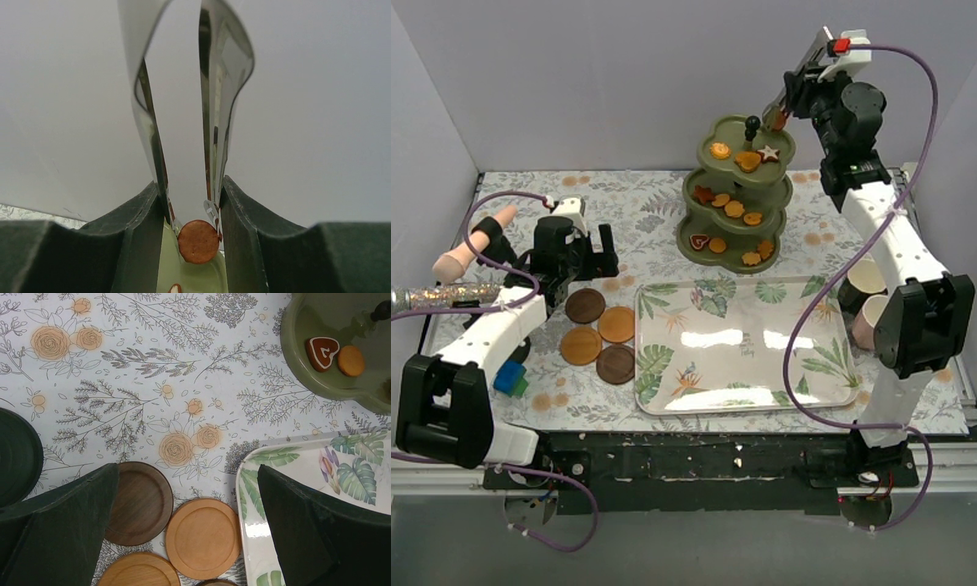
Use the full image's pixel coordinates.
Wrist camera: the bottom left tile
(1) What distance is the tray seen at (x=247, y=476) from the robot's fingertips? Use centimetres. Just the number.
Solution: 15.6
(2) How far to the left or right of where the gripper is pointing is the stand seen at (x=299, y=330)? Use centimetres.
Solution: right by 14.5
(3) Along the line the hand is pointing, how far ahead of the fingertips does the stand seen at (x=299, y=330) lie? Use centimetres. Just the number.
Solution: 23.6
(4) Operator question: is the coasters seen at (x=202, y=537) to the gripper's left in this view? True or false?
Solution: false
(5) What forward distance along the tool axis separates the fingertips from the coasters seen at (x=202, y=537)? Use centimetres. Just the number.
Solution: 0.7
